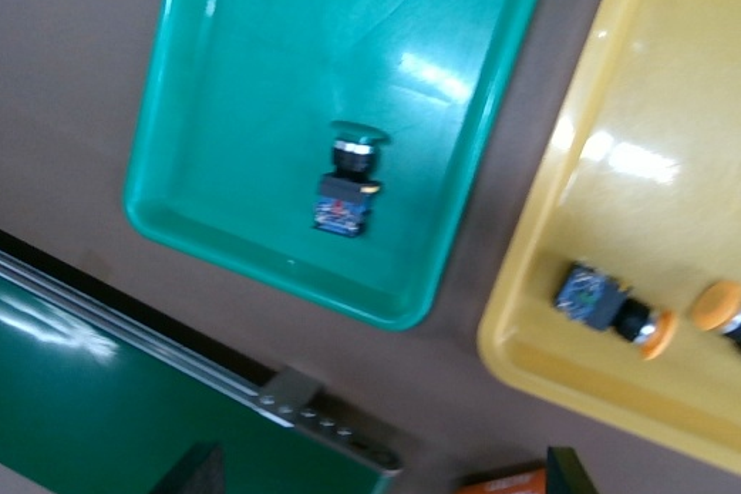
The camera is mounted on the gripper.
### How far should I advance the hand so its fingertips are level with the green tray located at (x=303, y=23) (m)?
0.259 metres.

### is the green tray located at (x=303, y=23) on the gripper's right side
No.

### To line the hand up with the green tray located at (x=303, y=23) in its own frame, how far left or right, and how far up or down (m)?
Left 0.075 metres, up 0.202 metres.

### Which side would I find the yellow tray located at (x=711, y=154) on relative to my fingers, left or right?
Right.

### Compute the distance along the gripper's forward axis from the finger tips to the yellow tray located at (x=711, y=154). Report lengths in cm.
21.4 centimetres.

